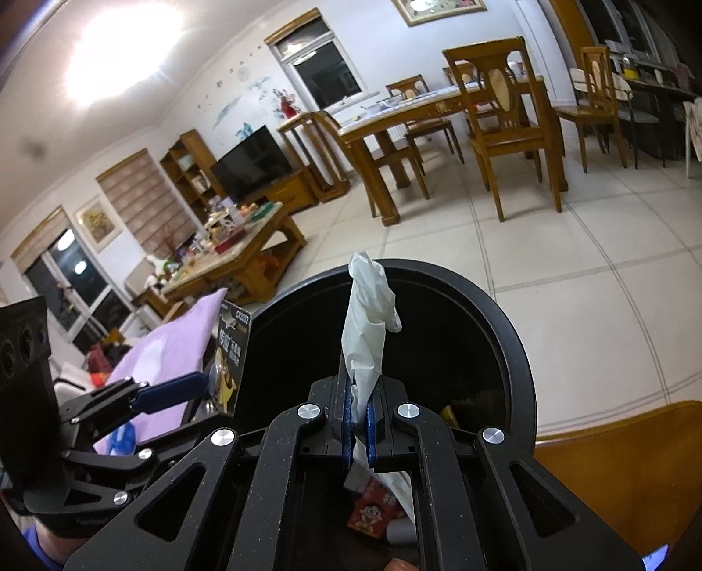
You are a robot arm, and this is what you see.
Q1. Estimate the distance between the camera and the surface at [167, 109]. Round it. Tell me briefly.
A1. 10 feet from the camera.

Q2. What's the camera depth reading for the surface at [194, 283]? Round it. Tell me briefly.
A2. 6 feet from the camera.

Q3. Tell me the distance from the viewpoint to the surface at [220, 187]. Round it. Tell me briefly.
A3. 11 feet from the camera.

